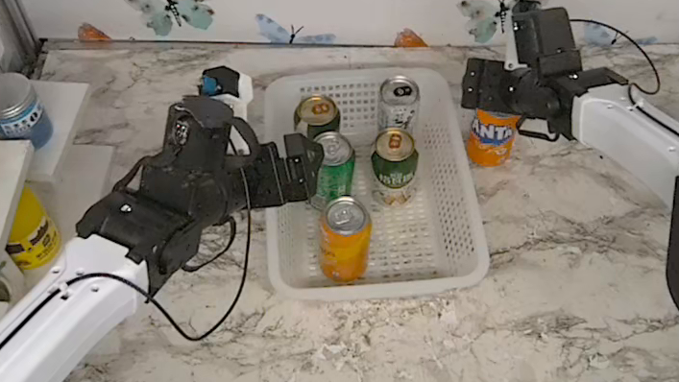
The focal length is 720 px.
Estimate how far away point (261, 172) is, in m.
0.72
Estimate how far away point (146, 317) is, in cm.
92.8
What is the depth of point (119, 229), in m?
0.57
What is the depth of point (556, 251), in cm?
99.1
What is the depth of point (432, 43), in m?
1.25
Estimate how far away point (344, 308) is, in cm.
93.4
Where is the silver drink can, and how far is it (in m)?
(399, 95), 0.975 m
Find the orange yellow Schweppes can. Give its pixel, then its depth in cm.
(346, 224), 88.6 cm
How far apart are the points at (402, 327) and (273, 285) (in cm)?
18.9
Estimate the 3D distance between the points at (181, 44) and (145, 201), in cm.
66.6
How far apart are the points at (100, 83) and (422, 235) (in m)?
0.58
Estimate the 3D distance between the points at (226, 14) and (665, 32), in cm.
74.8
